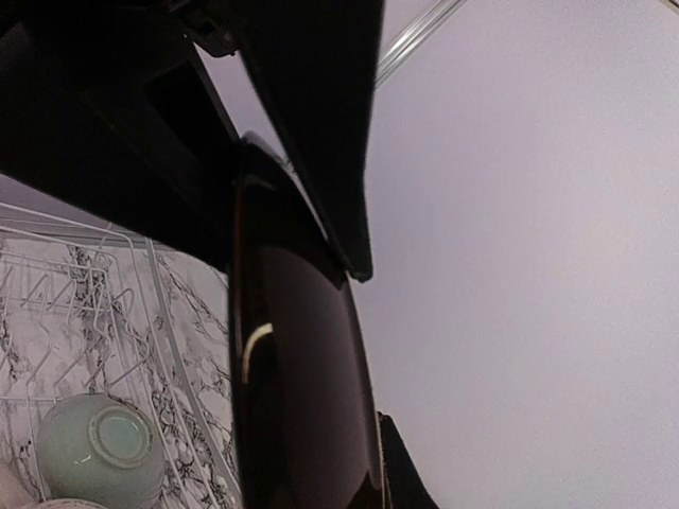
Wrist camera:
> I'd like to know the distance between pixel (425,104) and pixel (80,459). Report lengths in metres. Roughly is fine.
0.66
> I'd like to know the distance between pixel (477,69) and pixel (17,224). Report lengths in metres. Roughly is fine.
0.73
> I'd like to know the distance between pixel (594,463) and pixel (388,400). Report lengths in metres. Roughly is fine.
0.37
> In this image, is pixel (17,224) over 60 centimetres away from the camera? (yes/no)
no
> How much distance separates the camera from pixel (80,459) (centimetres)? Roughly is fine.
19
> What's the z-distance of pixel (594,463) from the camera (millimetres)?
405
